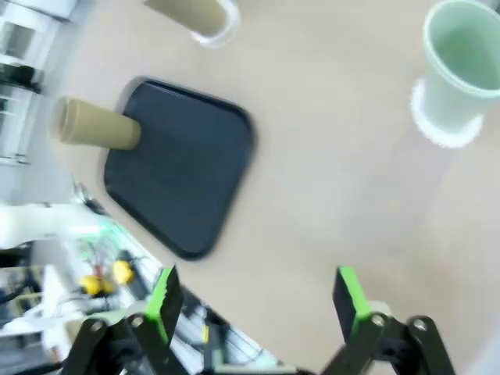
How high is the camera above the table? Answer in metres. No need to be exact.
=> 0.36 metres
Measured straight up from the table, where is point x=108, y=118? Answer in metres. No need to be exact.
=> 0.08 metres
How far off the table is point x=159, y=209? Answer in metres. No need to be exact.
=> 0.00 metres
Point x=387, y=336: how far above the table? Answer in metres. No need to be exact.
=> 0.26 metres
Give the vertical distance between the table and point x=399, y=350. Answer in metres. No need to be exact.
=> 0.26 metres
